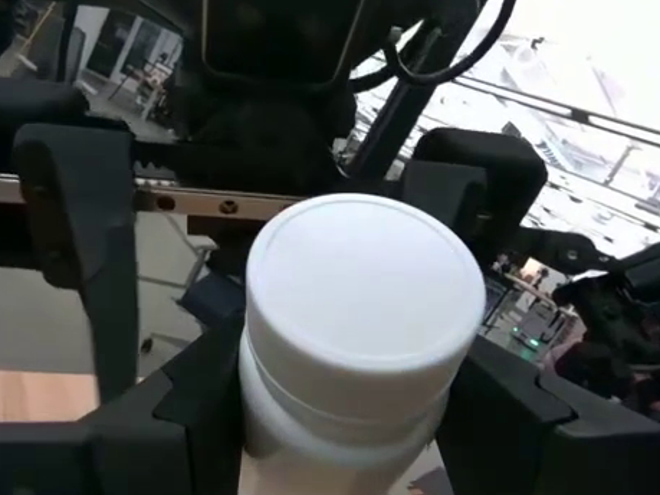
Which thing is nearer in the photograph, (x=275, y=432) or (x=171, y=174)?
(x=275, y=432)

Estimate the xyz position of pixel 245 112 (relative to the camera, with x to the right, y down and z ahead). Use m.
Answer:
(-0.026, -0.040, 0.138)

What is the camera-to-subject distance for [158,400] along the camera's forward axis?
0.206 ft

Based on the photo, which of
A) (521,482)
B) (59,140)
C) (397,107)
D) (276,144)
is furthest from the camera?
(397,107)

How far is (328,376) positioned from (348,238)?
2.5 cm

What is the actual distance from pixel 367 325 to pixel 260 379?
0.85 inches

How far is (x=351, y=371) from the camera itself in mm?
67

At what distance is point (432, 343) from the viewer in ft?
0.231

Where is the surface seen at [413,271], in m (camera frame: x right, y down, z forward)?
(0.014, 0.004, 0.079)

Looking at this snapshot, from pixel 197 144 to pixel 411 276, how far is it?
0.300 ft

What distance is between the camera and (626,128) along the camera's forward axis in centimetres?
366.7

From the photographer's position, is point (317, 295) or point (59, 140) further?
point (59, 140)

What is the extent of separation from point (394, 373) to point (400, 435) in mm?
20

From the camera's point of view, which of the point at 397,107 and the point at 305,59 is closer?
the point at 305,59

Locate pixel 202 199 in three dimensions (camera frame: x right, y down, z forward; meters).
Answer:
(-0.039, -0.015, 0.138)

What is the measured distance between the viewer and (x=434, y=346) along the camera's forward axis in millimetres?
70

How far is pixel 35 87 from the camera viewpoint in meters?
0.139

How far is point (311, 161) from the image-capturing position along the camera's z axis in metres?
0.146

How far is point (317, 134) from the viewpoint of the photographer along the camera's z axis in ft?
0.471

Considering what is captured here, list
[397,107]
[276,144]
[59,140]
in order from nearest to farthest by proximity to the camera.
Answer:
[59,140] < [276,144] < [397,107]

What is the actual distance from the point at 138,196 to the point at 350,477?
3.85 inches

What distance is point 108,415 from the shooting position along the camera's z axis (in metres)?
0.058
